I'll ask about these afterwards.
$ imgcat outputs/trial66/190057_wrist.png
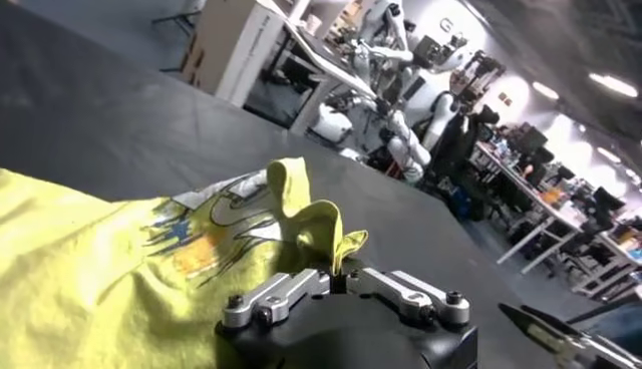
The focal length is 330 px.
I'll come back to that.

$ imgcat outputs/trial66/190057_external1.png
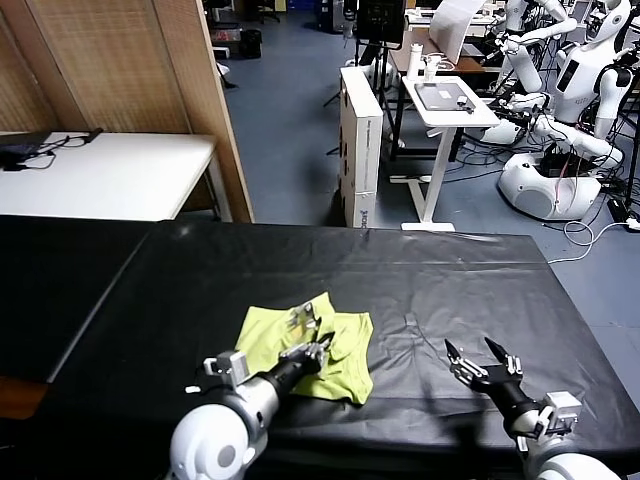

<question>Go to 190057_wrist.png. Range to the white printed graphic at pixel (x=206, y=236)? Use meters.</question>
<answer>0.28m.</answer>
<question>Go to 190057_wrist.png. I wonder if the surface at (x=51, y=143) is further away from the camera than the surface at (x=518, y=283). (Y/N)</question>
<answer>N.</answer>
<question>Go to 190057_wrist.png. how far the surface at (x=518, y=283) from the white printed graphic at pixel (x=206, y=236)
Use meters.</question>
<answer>3.51m.</answer>
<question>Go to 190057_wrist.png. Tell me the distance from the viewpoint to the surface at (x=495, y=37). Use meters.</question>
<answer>6.22m.</answer>
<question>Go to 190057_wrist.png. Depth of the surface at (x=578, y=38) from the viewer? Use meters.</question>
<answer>4.97m.</answer>
